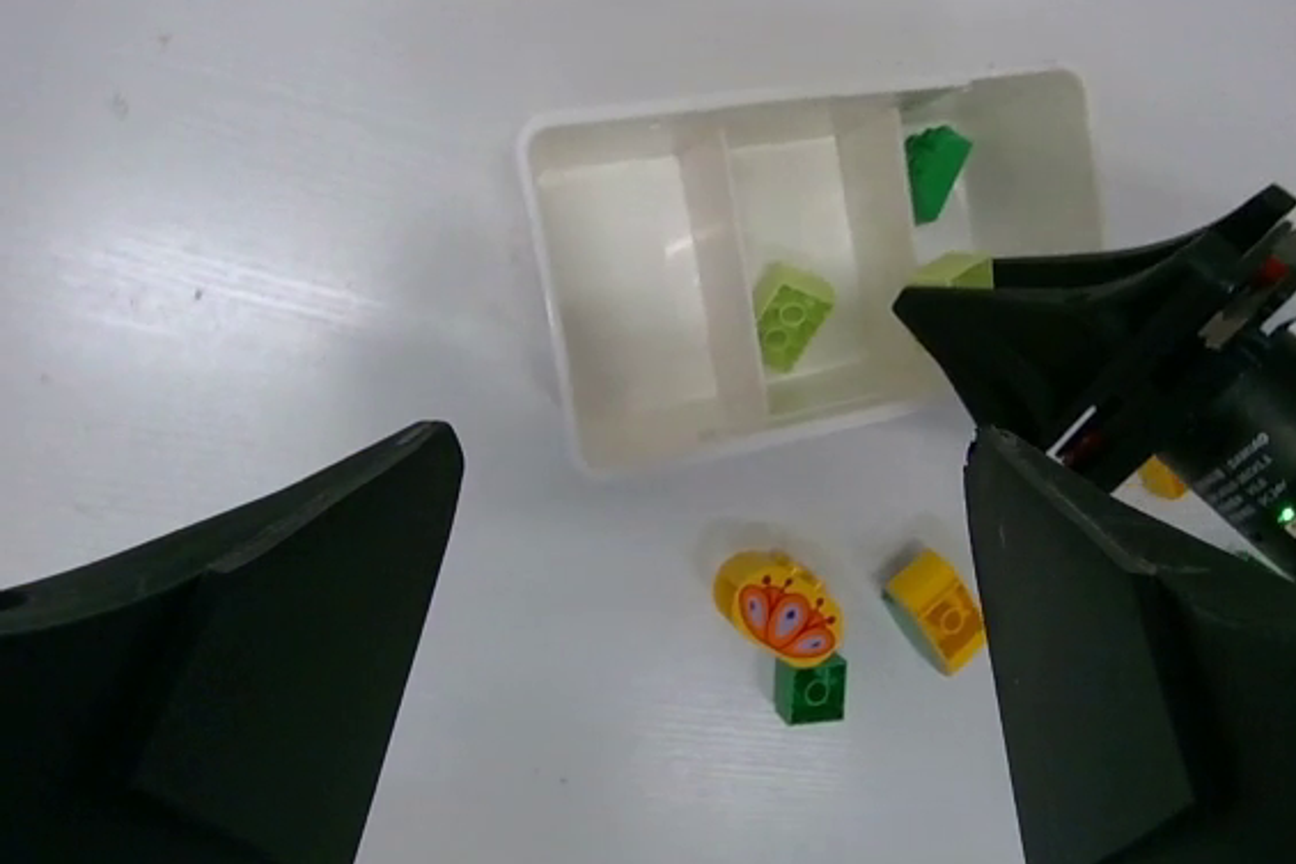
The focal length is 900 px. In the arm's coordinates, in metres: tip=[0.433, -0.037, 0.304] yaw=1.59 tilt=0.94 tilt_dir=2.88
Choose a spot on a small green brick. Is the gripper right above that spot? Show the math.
Small green brick: at (808, 693)
Where the gripper would land: (503, 381)
Offset right in the picture ≈ 0.153 m
Offset up in the picture ≈ -0.160 m
Picture right, in the arm's axes = (cos(yaw), sin(yaw)) = (cos(1.59), sin(1.59)) = (-0.019, 1.000)
Picture up, in the arm's axes = (-sin(yaw), cos(yaw)) = (-1.000, -0.019)
Move = offset right · picture right + offset up · picture up = 0.153 · (-0.019, 1.000) + (-0.160) · (-1.000, -0.019) = (0.157, 0.156) m
New position = tip + move = (0.433, -0.037) + (0.157, 0.156) = (0.590, 0.119) m
Distance to move = √(0.157² + 0.156²) = 0.221 m
Lined up (within 0.02 m)? 0.221 ≥ 0.02, so no
